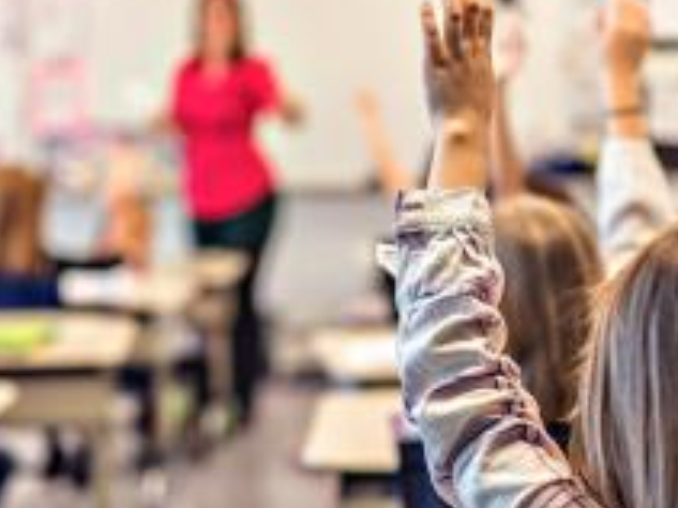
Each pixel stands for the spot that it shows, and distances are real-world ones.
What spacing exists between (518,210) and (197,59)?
3.75 meters

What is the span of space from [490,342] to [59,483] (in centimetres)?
406

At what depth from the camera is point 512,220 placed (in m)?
2.18

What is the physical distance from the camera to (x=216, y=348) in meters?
5.75

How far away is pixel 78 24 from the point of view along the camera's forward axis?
6.56 metres

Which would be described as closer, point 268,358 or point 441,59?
point 441,59

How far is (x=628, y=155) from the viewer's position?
229cm

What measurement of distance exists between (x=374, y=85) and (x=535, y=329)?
4498 millimetres

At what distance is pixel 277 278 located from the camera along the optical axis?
672 centimetres

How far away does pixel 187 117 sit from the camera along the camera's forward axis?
19.2 ft

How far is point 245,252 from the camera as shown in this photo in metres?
5.94

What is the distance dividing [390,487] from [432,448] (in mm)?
1431

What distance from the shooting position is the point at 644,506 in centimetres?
110

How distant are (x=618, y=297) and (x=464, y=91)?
0.25 metres

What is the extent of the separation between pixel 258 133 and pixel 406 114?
0.61 m

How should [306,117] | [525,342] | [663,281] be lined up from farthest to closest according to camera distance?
1. [306,117]
2. [525,342]
3. [663,281]

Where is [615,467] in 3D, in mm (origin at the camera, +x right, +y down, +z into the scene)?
(197, 152, 1139)

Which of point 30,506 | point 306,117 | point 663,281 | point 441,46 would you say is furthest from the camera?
point 306,117

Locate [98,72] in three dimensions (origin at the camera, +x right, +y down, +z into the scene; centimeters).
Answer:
(-98, -74, 658)

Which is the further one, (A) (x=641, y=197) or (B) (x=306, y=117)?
(B) (x=306, y=117)

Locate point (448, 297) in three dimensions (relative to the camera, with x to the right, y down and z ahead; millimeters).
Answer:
(82, 33, 1202)

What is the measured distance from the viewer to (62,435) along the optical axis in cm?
528

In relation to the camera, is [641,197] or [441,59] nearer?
[441,59]
